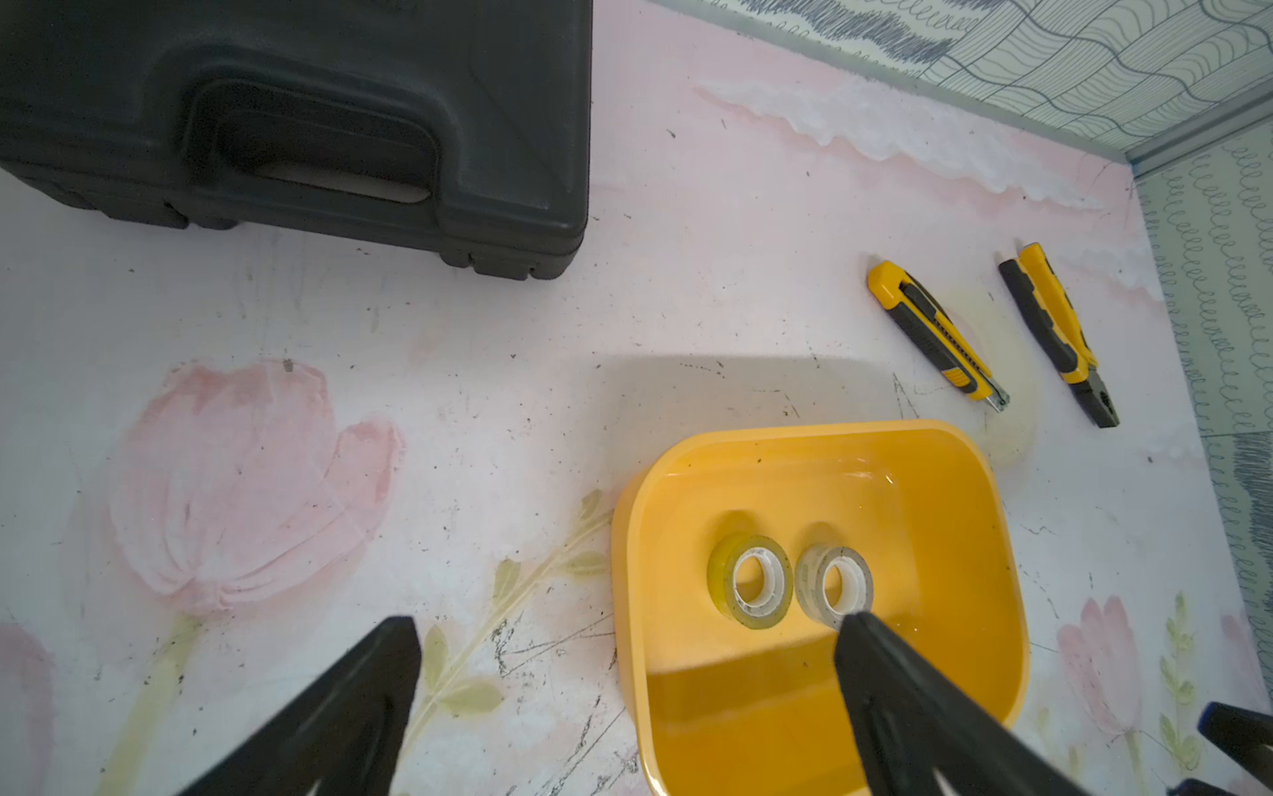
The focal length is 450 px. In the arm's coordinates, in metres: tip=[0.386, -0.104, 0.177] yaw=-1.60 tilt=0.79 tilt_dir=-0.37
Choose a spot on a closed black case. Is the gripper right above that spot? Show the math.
Closed black case: at (343, 137)
Where the gripper would land: (535, 567)
Offset right in the image ≈ -0.104 m
Offset up in the image ≈ 0.185 m
Image right, in the arm's axes = (cos(yaw), sin(yaw)) = (cos(-1.60), sin(-1.60)) = (-0.029, -1.000)
Image up, in the arm's axes = (-sin(yaw), cos(yaw)) = (1.000, -0.029)
Move = offset right * image right + offset up * image up = -0.104 * (-0.029, -1.000) + 0.185 * (1.000, -0.029) = (0.188, 0.099) m
New position = tip + move = (0.386, -0.104) + (0.188, 0.099) = (0.574, -0.005) m
Distance to move = sqrt(0.188^2 + 0.099^2) = 0.212 m
Lined up (within 0.02 m)? 0.212 >= 0.02, so no
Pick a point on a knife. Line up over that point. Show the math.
Knife: at (935, 336)
Where the gripper would land: (535, 567)
Offset right in the image ≈ 0.300 m
Offset up in the image ≈ 0.152 m
Image right, in the arm's axes = (cos(yaw), sin(yaw)) = (cos(-1.60), sin(-1.60)) = (-0.029, -1.000)
Image up, in the arm's axes = (-sin(yaw), cos(yaw)) = (1.000, -0.029)
Move = offset right * image right + offset up * image up = 0.300 * (-0.029, -1.000) + 0.152 * (1.000, -0.029) = (0.143, -0.304) m
New position = tip + move = (0.386, -0.104) + (0.143, -0.304) = (0.529, -0.408) m
Distance to move = sqrt(0.143^2 + (-0.304)^2) = 0.336 m
Lined up already (within 0.02 m)? 0.336 >= 0.02, so no
